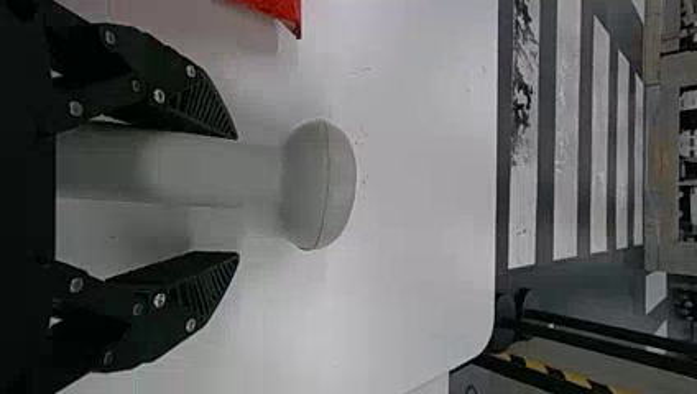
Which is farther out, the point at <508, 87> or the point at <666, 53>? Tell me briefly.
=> The point at <666, 53> is deeper.
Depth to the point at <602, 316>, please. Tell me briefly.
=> Its depth is about 3.53 metres.
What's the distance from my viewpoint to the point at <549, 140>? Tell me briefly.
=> Looks like 2.55 metres.
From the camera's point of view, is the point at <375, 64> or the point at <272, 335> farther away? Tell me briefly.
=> Probably the point at <375, 64>.
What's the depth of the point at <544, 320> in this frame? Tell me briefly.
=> It's 2.17 metres away.
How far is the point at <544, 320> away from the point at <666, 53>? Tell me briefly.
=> It's about 5.15 metres.
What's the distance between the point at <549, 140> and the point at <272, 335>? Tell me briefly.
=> Close to 2.79 metres.
